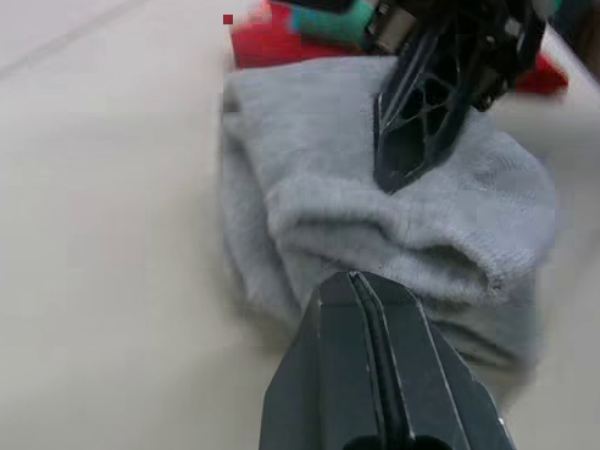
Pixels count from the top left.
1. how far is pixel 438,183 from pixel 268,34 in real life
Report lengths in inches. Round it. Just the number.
9
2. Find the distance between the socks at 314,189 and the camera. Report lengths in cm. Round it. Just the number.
12
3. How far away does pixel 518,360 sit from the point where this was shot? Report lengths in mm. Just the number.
135
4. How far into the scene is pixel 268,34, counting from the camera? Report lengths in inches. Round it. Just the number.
13
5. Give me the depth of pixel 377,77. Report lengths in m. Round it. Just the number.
0.18
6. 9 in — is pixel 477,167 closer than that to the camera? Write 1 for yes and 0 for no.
1
